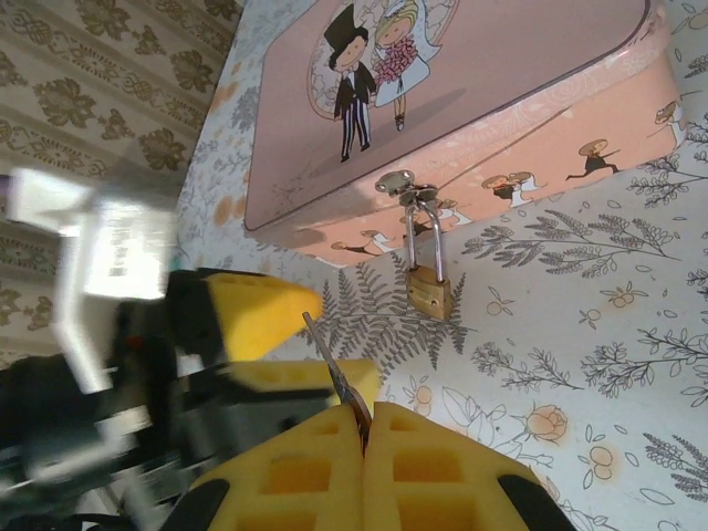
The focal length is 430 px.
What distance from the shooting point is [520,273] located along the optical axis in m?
0.242

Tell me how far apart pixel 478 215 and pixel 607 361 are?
10.7cm

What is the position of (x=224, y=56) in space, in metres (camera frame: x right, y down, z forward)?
(-0.228, -0.357, 0.734)

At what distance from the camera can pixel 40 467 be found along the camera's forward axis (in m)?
0.148

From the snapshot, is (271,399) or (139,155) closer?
(271,399)

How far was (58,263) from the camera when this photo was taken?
587mm

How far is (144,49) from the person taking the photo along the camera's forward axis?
0.647 meters

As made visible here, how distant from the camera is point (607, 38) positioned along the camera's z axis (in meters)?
0.155

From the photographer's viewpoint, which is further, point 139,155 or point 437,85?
point 139,155

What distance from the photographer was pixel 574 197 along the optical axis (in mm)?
233

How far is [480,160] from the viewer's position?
20.9cm

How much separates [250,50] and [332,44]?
37.7 centimetres

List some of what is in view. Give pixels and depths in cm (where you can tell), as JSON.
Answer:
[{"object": "small key", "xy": [332, 361]}, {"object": "padlock", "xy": [427, 293], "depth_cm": 25.6}]

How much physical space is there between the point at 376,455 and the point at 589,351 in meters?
0.175

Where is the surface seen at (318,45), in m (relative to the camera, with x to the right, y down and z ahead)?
(-0.027, -0.151, 0.295)

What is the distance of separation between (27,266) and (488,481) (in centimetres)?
67.9

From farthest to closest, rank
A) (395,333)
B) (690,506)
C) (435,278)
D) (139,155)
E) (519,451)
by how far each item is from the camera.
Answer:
(139,155) → (395,333) → (435,278) → (519,451) → (690,506)

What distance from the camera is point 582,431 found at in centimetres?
19.9
